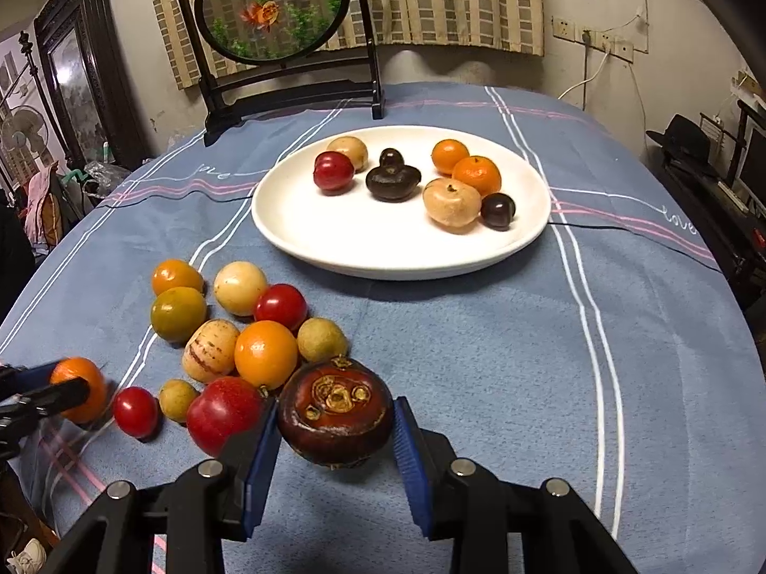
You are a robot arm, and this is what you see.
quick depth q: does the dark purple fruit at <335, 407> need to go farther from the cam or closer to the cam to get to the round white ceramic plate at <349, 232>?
farther

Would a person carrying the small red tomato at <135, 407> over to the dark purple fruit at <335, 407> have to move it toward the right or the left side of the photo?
right

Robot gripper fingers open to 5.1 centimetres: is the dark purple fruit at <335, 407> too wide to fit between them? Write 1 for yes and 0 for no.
0

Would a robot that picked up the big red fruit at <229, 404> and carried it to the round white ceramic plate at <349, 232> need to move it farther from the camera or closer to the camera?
farther

